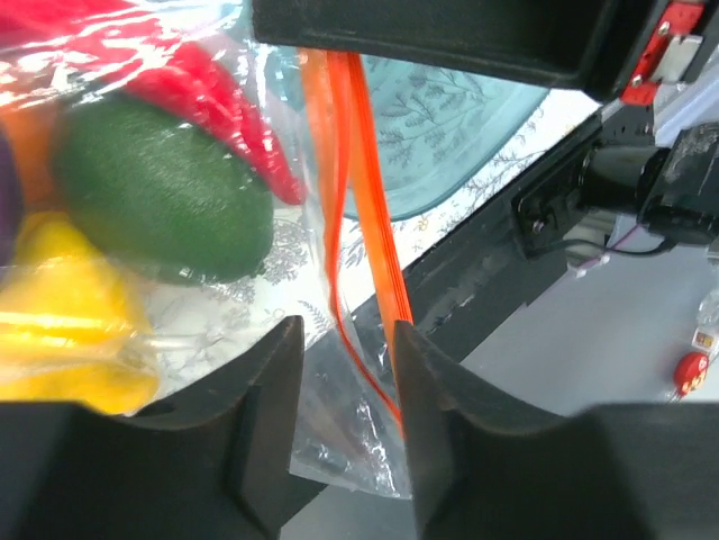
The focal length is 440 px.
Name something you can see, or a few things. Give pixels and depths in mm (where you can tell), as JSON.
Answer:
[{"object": "zipper", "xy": [366, 191], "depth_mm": 150}, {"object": "red chili", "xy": [237, 107]}]

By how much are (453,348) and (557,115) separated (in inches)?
8.71

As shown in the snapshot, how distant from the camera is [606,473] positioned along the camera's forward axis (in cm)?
3.2

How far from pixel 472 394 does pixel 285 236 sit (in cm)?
21.5

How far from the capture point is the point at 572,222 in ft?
1.388

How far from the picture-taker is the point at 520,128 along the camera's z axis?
1.174 feet

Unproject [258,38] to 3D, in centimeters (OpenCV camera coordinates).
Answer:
(-2.2, -5.8, 10.7)

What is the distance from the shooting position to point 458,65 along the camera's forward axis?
0.359ft

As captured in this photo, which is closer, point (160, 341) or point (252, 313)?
point (160, 341)

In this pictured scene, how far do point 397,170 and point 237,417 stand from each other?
0.262 metres

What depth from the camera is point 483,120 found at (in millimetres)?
335

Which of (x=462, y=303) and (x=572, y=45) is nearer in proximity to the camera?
(x=572, y=45)

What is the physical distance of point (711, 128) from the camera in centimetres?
31.5

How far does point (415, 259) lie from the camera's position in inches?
13.46

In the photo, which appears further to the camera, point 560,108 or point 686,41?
point 560,108

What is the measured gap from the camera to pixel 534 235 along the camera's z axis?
0.400 metres

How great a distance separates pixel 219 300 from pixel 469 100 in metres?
0.227

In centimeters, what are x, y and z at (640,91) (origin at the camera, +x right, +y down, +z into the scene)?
(6.4, -4.0, 9.6)
